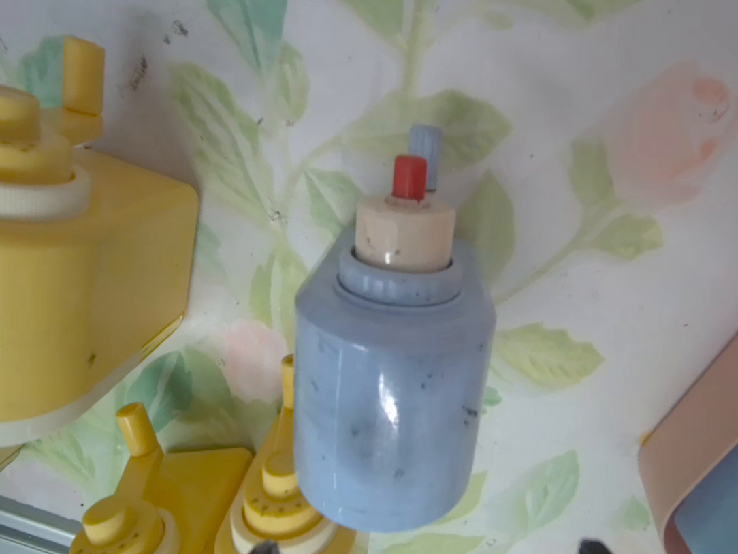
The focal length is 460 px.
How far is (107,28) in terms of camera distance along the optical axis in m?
0.17

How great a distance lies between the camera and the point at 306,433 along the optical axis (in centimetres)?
12.2

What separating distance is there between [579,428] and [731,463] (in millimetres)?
63

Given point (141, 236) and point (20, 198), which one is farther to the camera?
point (141, 236)

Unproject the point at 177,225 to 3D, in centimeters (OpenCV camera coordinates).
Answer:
(-6.7, -1.6, 17.6)

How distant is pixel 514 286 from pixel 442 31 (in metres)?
0.09

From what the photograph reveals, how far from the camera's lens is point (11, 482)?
0.837ft

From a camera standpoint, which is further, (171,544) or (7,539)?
(7,539)

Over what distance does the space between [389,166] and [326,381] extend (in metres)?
0.09

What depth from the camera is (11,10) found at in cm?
17.7

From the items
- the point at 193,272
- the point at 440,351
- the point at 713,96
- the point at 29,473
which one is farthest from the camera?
the point at 29,473

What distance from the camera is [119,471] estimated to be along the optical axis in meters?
0.24

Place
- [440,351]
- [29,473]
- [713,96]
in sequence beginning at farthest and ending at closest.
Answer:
[29,473], [713,96], [440,351]

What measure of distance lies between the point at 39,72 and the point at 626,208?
221mm

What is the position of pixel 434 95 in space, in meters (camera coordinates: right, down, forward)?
(0.025, -0.061, 0.166)

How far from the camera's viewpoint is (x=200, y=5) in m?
0.17

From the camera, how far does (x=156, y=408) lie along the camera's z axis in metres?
0.23

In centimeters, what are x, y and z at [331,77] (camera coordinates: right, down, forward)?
(-1.2, -6.6, 16.9)

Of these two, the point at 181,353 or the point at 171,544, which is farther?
the point at 181,353

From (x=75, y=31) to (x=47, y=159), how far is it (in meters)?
0.07

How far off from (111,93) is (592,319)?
0.669ft

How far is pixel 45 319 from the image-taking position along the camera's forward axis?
12.8 centimetres

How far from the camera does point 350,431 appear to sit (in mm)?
112
